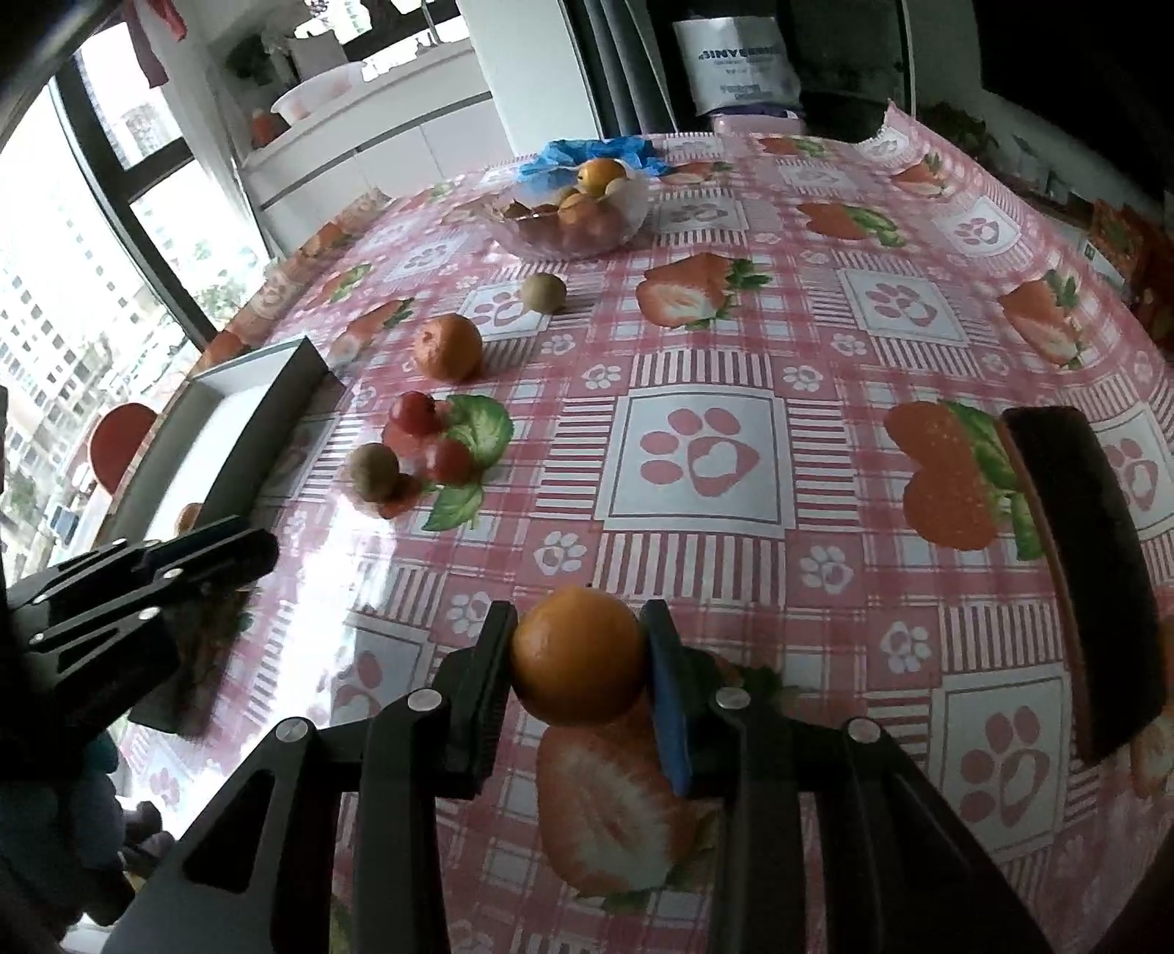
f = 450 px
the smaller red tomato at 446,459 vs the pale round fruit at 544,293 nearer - The smaller red tomato.
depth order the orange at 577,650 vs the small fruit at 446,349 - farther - The small fruit.
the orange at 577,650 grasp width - 3 centimetres.
